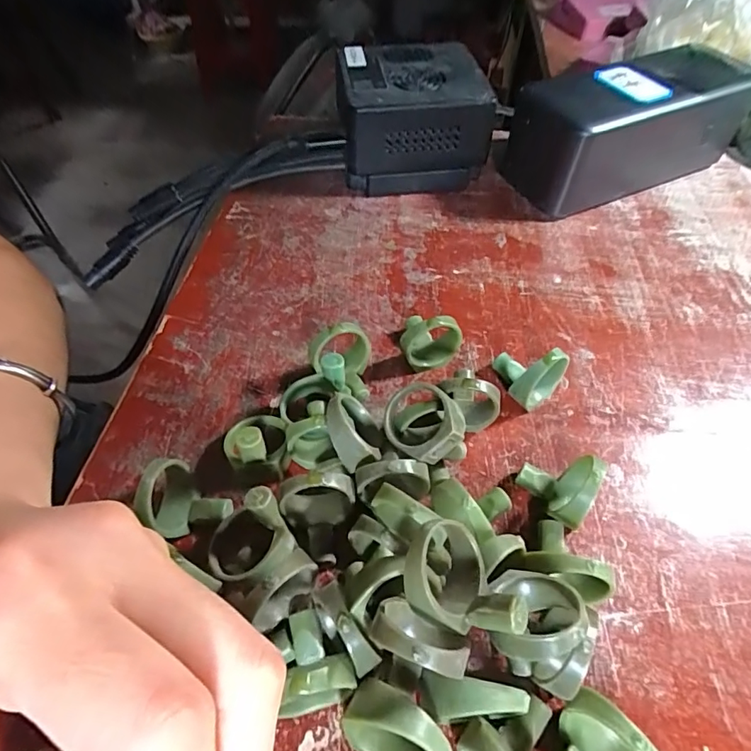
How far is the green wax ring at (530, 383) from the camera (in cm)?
17.9
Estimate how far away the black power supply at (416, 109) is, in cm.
27.0
